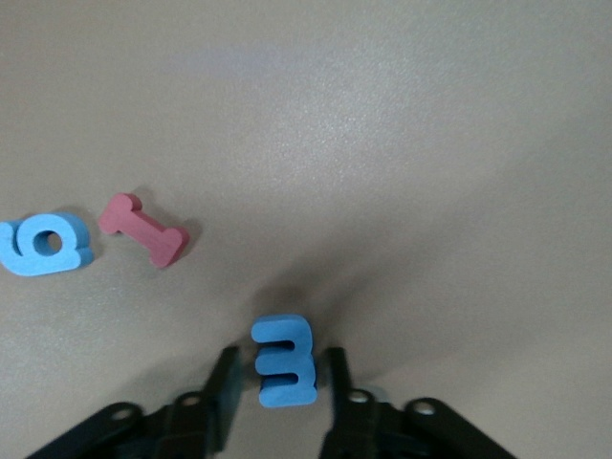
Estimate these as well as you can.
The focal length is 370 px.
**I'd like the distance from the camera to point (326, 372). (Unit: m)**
That's 0.156 m.

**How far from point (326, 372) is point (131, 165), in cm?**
Approximately 11.6 cm.

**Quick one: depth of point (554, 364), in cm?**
It's about 15.5 cm away.

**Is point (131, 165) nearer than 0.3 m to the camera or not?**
yes

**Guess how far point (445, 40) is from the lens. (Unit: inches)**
That's 5.5 in.

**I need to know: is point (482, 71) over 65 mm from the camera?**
yes

